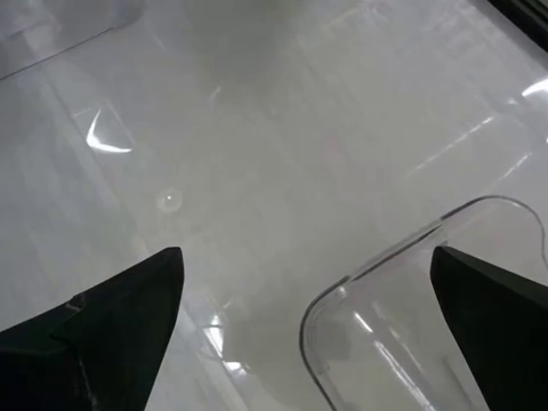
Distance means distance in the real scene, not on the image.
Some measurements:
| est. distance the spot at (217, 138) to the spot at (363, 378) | 25.1 centimetres |
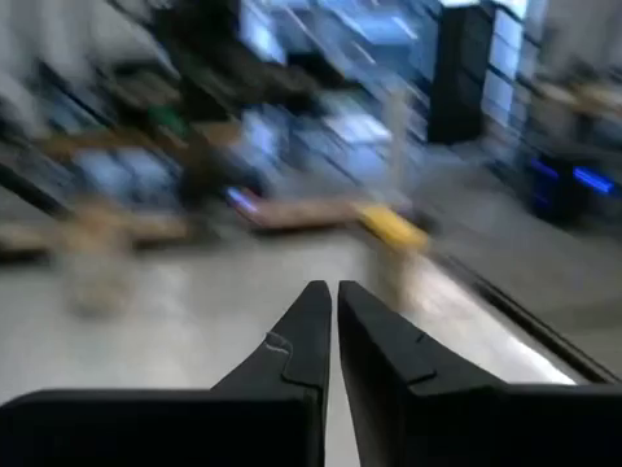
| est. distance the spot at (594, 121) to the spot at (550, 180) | 54.0 centimetres |
